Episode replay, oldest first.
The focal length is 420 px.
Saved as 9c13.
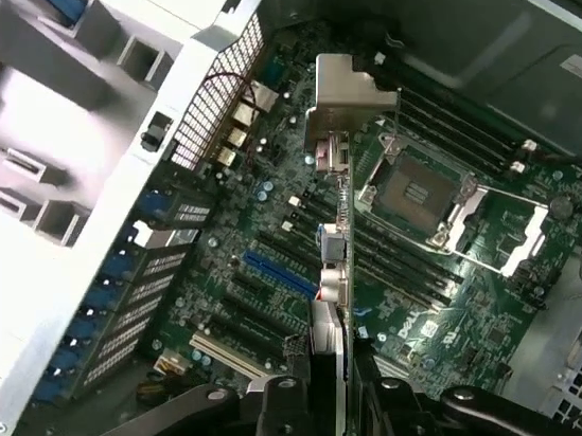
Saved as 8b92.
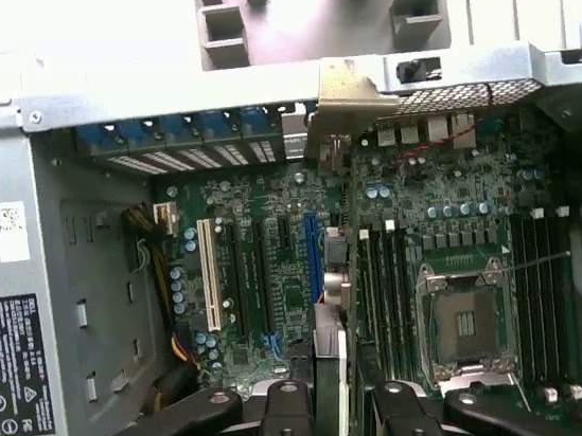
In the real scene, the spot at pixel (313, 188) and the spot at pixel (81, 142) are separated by 17 centimetres, point to point.
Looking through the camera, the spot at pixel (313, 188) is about 33 centimetres away.
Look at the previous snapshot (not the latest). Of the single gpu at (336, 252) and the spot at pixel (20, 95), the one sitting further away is the spot at pixel (20, 95).
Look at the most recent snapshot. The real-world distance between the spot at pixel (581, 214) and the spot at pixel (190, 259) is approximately 30 centimetres.
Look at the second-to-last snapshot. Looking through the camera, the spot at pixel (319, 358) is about 14 centimetres away.
